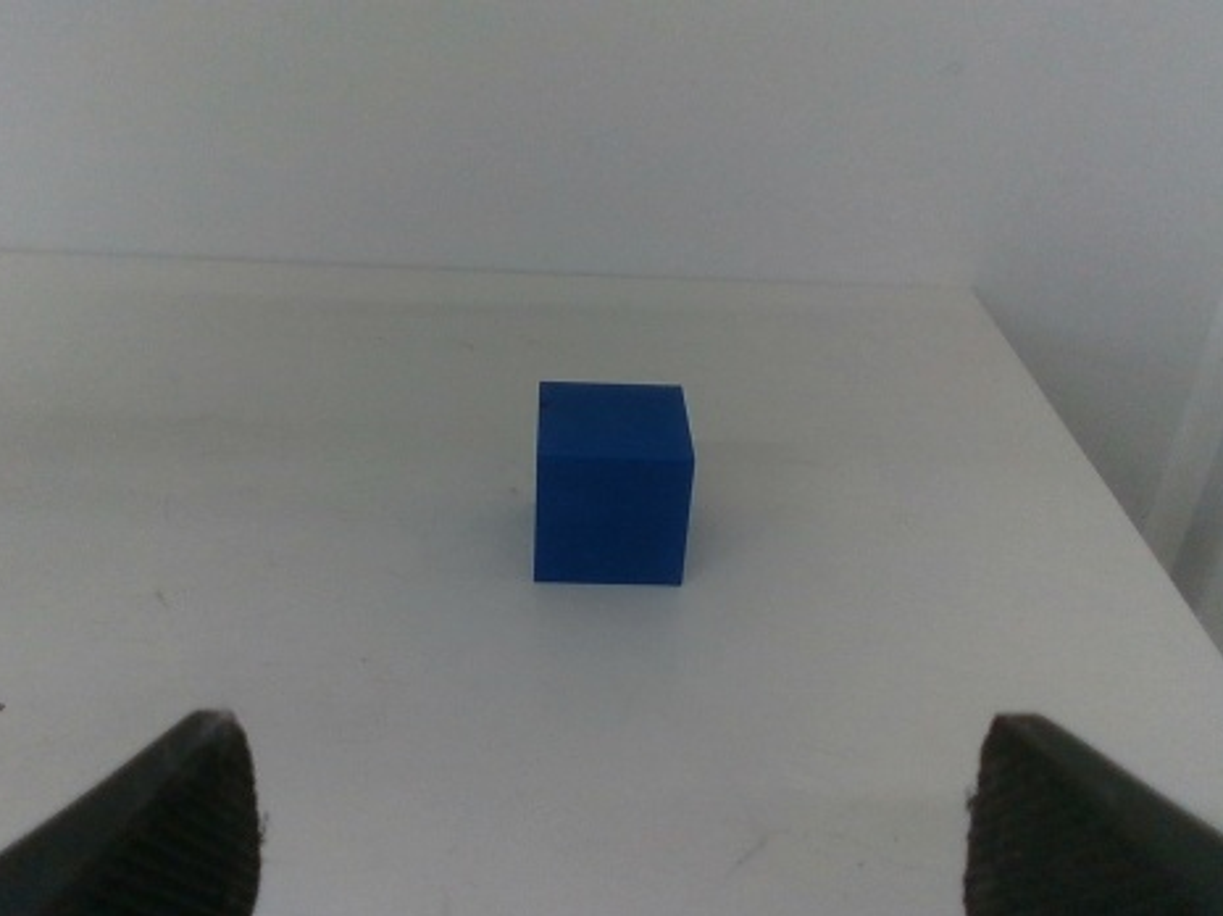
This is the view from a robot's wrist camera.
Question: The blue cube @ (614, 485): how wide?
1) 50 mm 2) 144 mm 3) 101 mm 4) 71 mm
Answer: 1) 50 mm

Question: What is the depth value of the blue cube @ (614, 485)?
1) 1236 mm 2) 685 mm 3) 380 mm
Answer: 3) 380 mm

